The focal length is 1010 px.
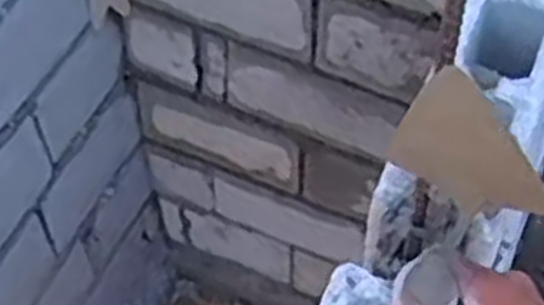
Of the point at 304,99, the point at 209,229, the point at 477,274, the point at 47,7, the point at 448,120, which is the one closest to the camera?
the point at 448,120

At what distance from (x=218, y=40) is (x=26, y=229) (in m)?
0.536

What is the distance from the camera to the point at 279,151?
2.236 m

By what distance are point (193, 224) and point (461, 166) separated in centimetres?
214.0

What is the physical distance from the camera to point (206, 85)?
7.128 feet

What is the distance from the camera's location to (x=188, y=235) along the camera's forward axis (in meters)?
2.672

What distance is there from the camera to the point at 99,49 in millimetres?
2118

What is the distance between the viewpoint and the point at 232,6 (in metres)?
1.943

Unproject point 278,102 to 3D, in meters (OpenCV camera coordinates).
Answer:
(0.014, -0.103, 2.110)

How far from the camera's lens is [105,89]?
2207mm

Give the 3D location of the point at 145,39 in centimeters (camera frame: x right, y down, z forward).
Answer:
(-25.9, -23.3, 215.5)

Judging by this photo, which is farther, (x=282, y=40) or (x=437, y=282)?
(x=282, y=40)

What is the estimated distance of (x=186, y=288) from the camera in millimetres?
2768

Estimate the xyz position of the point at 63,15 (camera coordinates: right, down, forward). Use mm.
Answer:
(-381, -252, 1939)

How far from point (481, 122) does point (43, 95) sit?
5.306ft

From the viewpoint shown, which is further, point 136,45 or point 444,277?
point 136,45

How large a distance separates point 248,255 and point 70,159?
0.654m

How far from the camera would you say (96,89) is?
217.9cm

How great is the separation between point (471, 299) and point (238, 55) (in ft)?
5.058

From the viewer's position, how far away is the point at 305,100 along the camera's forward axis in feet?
6.781

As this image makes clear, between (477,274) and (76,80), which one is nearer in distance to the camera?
(477,274)

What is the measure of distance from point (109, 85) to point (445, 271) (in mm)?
1738

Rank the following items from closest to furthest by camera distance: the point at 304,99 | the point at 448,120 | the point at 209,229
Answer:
the point at 448,120
the point at 304,99
the point at 209,229
